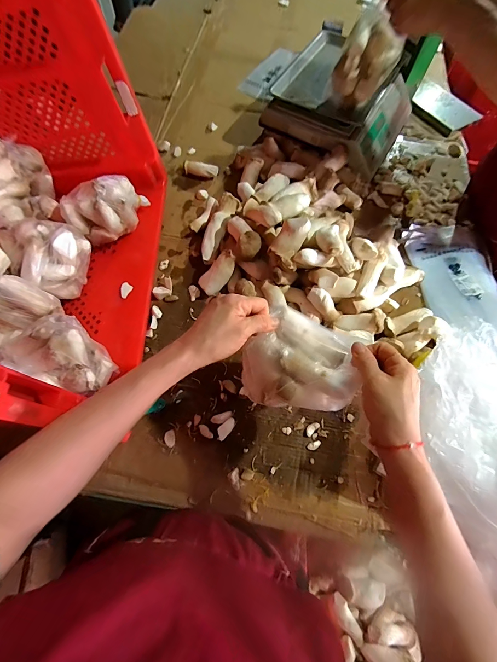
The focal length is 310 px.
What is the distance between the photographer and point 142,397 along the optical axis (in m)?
0.31

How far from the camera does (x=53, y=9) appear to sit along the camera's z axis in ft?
1.46

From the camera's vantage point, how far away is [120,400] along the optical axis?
30.6 centimetres

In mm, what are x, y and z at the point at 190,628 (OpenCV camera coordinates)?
(-41, 211, 220)

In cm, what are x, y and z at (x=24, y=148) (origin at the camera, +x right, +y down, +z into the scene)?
(-43.2, -35.2, 59.8)

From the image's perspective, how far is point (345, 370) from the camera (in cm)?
34.8

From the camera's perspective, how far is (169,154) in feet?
2.58

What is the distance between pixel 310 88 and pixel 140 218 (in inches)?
20.58

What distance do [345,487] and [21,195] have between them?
795 mm

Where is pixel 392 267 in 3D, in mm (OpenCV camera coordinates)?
(262, -116, 565)

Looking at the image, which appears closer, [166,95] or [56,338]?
[56,338]

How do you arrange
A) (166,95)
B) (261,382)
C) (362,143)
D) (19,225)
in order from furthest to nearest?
(166,95) → (362,143) → (19,225) → (261,382)

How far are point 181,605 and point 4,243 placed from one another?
587mm

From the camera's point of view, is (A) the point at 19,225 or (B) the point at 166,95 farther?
(B) the point at 166,95

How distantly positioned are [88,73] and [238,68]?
1.954ft

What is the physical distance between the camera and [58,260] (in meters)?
0.55

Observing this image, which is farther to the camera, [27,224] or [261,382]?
[27,224]

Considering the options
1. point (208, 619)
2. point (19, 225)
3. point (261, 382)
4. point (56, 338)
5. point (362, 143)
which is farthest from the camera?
point (362, 143)

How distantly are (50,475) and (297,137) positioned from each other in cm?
83.0

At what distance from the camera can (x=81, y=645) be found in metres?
0.19

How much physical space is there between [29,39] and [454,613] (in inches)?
34.55

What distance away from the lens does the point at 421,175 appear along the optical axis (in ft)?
2.60

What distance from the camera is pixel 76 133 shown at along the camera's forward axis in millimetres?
612
